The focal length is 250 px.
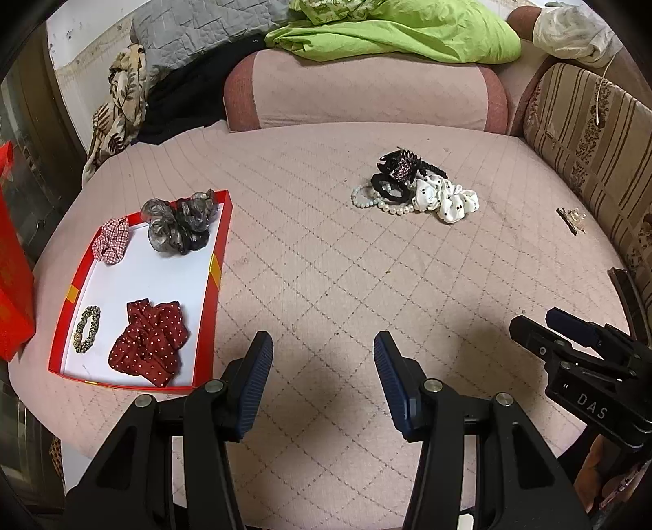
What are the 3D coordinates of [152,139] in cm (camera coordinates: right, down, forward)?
(-51.1, -39.6, 53.3)

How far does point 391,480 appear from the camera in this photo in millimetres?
140

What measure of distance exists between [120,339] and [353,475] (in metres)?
0.240

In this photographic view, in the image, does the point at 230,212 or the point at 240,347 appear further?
the point at 230,212

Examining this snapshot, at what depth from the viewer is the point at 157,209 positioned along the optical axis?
0.257 metres

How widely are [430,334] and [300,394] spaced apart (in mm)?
126

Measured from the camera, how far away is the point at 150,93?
49.1 cm

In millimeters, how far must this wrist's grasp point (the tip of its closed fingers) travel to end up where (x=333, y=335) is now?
89

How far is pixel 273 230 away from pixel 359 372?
194mm

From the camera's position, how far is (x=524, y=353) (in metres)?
0.185

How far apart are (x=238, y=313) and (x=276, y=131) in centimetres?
44.8

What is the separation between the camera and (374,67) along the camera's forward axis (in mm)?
445

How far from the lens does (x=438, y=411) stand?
6.2 centimetres

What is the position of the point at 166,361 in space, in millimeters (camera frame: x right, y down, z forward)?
(-133, 75, 171)

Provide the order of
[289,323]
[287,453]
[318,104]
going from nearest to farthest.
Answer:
[287,453] < [289,323] < [318,104]

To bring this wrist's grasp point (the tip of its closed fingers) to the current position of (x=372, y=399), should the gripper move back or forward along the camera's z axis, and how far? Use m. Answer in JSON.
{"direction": "forward", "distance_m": 0.049}

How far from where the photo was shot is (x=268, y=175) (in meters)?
0.378

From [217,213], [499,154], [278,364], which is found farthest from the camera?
[499,154]

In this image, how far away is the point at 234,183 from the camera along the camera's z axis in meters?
0.374

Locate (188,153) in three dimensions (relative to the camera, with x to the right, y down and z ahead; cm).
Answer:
(-31.9, -27.9, 47.4)

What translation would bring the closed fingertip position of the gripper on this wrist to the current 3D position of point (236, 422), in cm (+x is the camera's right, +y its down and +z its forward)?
(-2.8, 1.3, -6.5)

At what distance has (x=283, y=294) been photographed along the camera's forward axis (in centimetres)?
24.6

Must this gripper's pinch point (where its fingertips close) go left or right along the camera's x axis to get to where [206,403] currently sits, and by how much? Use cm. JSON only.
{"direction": "left", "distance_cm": 3.8}

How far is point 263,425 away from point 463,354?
18.4 centimetres

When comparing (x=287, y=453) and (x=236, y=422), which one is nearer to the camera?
(x=236, y=422)

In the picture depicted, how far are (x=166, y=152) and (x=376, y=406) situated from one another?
2.214ft

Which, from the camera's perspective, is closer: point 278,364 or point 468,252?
point 278,364
